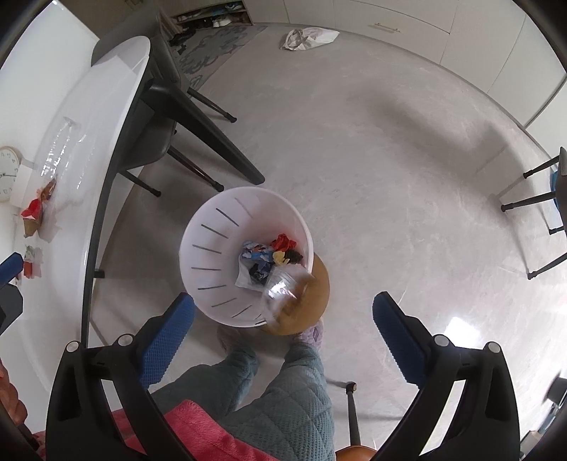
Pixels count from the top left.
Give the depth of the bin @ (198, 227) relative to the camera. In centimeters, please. Roughly 42.2 centimeters from the viewpoint.
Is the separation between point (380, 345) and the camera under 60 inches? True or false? True
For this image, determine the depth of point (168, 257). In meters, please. It's about 1.010 meters away.
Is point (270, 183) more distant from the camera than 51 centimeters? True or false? True
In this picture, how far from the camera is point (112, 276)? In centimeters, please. 108.9 centimeters, roughly.
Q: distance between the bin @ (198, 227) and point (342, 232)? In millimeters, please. I get 598 millimeters.
